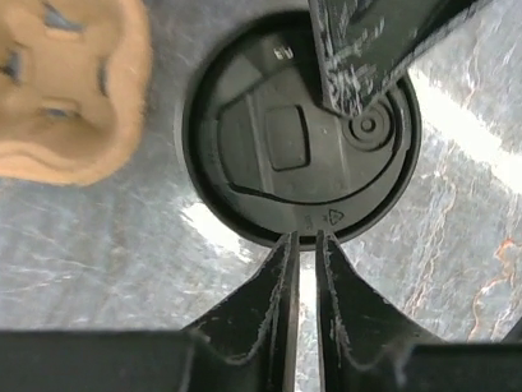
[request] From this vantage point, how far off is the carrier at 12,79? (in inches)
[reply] It's 10.7 in away.
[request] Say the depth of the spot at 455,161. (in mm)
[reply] About 279 mm.
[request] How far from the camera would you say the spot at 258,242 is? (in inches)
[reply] 7.0 in.
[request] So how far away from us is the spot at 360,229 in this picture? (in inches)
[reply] Somewhere near 7.0 in.
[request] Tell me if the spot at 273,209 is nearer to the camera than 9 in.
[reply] yes
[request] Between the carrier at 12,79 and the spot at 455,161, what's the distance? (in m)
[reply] Approximately 0.244 m.
